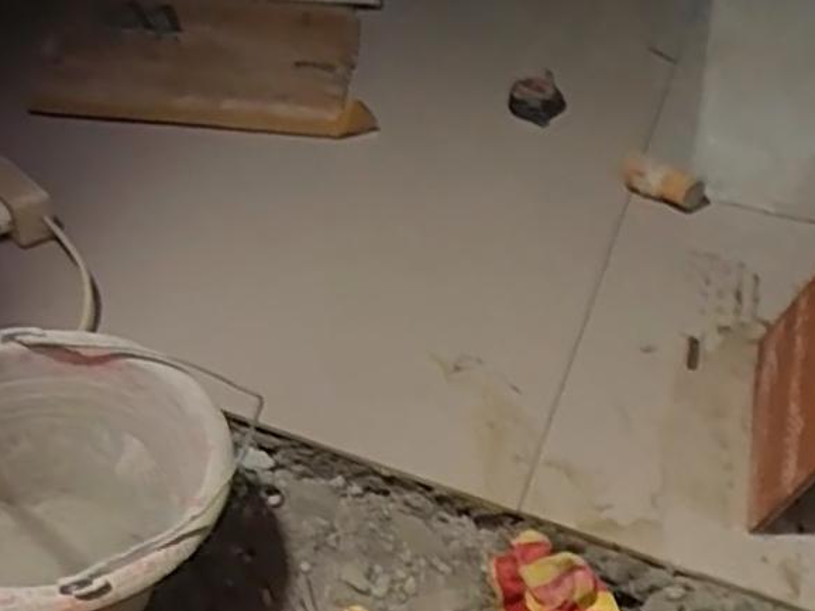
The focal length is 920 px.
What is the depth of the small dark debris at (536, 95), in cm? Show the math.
Edges: (510, 113), (559, 89)
Actual size ≈ 7.1 cm
Size in pixels = √((559 − 510)² + (113 − 89)²) = 55 px
Depth = focal length × actual size ÷ size in pixels = 920 × 7.1 ÷ 55 = 118.8 cm
